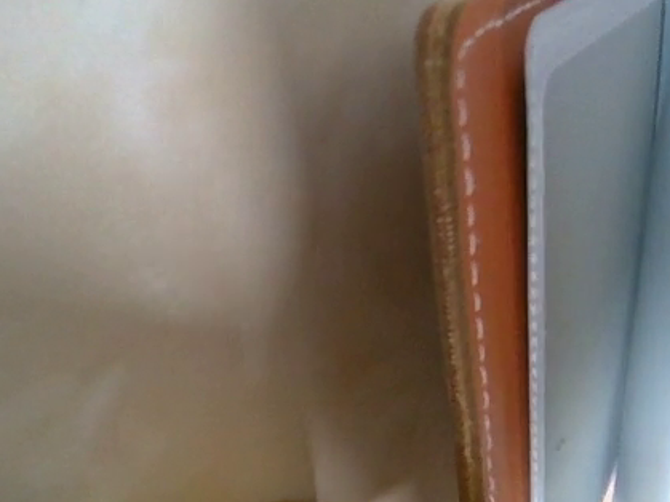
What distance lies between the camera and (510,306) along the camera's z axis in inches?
2.55

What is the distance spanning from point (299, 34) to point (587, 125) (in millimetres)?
34

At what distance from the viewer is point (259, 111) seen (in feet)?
0.23

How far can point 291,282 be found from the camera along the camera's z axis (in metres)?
0.08

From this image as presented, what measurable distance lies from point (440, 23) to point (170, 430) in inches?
2.06

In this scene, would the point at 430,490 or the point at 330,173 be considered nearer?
the point at 330,173

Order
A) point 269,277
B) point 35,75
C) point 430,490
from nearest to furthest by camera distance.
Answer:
point 35,75, point 269,277, point 430,490

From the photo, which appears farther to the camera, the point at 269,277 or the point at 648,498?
the point at 648,498

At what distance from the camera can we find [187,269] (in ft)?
0.23

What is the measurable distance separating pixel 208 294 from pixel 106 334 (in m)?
0.01

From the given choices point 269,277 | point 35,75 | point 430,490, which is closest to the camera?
point 35,75

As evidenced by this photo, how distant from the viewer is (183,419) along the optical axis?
73mm

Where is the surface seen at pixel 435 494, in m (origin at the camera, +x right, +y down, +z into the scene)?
(0.018, 0.044, 0.111)

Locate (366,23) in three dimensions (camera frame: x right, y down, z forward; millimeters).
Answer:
(4, -27, 79)

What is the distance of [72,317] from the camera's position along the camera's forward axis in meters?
0.06

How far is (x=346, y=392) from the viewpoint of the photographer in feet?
0.30

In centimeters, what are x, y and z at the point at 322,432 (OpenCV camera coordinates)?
(-0.2, 2.6, 8.9)

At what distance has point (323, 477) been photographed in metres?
0.09

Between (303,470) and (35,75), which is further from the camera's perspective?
(303,470)

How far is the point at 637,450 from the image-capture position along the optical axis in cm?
11.3

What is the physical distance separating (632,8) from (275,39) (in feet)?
0.15

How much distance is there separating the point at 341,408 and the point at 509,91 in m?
0.05

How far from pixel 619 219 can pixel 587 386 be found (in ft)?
0.08
